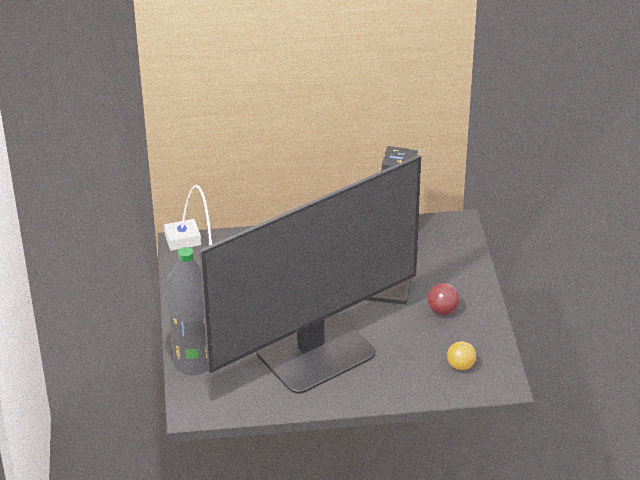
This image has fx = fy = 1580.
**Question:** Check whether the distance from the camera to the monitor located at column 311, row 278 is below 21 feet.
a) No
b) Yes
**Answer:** b

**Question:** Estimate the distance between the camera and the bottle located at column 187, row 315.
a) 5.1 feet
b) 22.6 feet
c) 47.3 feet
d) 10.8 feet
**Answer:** d

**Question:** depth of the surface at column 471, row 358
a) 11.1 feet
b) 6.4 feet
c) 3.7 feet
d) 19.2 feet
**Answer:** a

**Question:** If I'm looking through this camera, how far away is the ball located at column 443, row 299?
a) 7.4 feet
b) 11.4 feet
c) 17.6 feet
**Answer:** b

